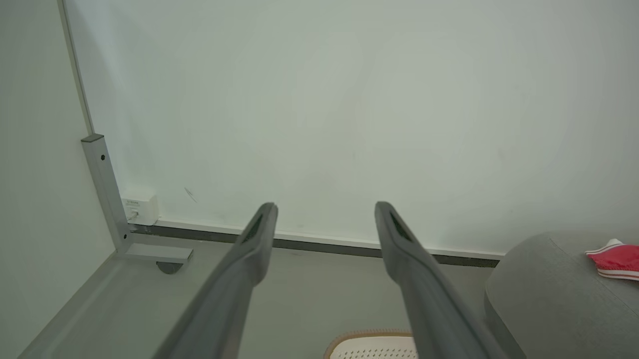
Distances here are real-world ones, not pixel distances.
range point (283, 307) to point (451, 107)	692 millimeters.
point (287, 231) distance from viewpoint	806 millimeters.
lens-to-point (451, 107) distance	625 millimeters.
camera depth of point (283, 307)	652 millimeters.
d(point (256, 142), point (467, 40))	574 millimeters.
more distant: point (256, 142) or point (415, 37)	Point (256, 142).
